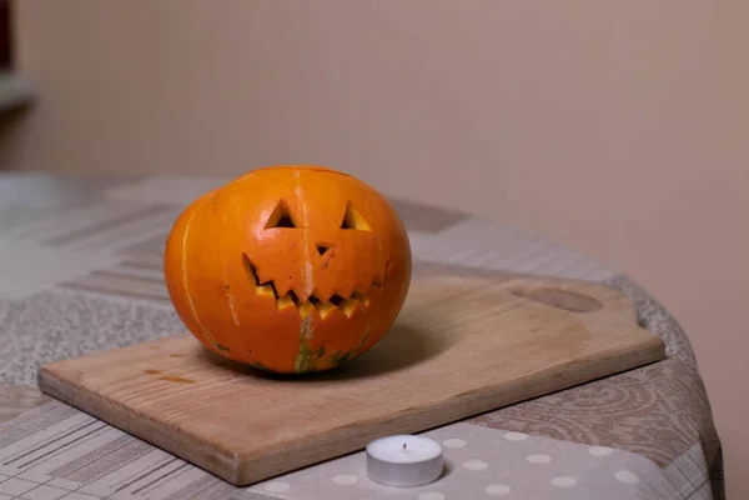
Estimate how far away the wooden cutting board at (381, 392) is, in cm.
108.5
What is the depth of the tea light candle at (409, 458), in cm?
96.8
